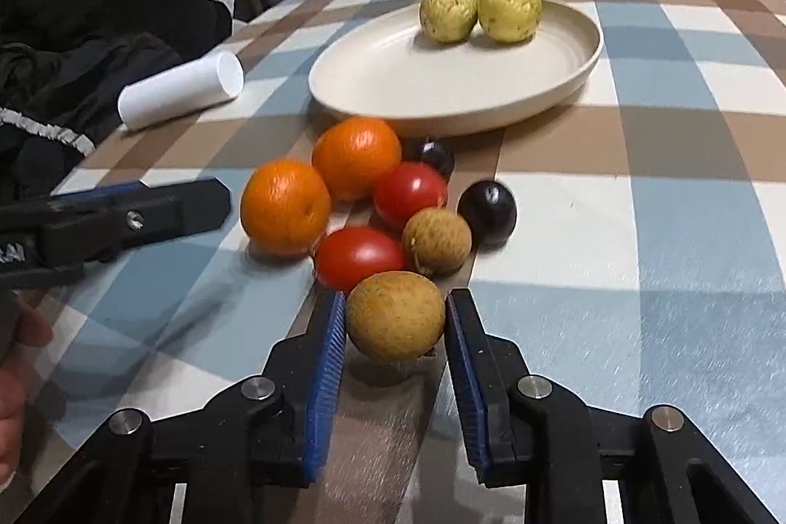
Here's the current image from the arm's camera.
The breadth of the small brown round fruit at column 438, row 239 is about 2.6 centimetres.
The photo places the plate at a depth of 32.9 centimetres.
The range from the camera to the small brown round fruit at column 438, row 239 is 16.1 centimetres.
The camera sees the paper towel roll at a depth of 34.8 centimetres.
